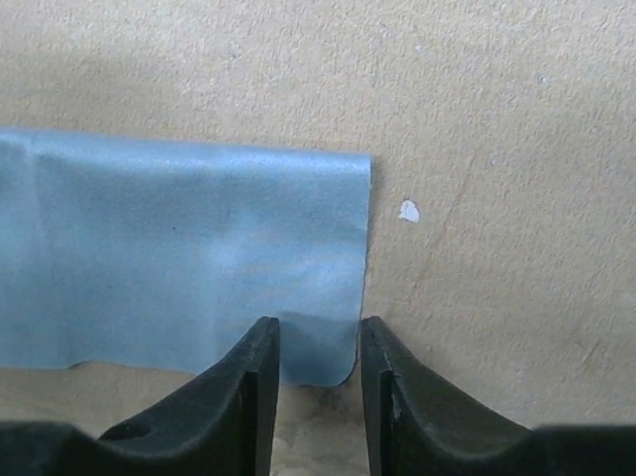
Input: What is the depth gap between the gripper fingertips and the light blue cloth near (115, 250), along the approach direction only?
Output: 0.019 m
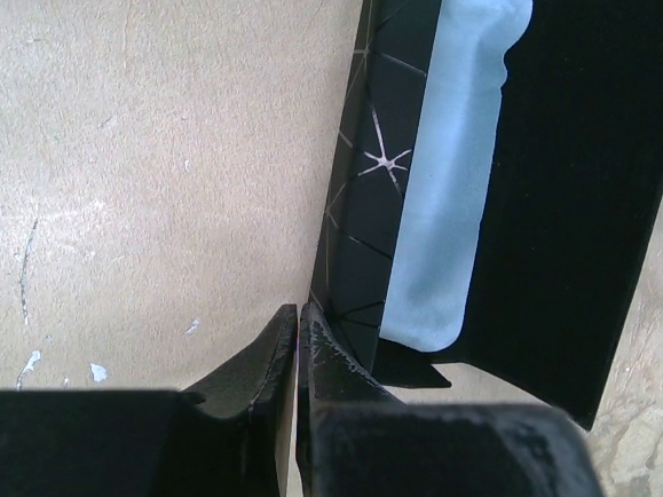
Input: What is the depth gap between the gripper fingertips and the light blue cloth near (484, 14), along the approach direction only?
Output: 0.086 m
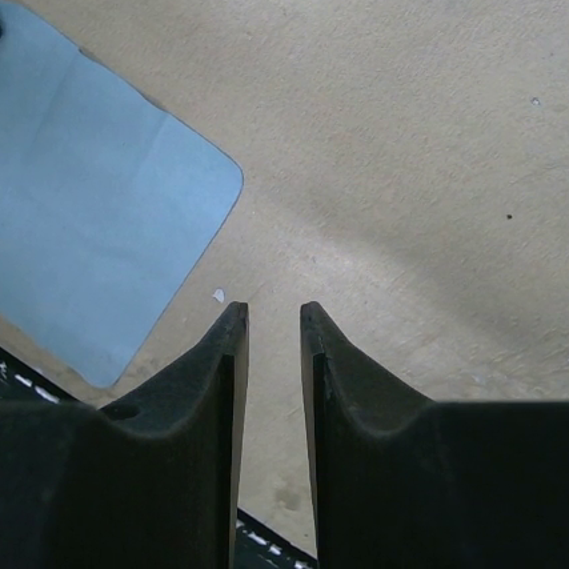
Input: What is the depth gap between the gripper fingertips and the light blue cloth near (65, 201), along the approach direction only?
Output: 0.080 m
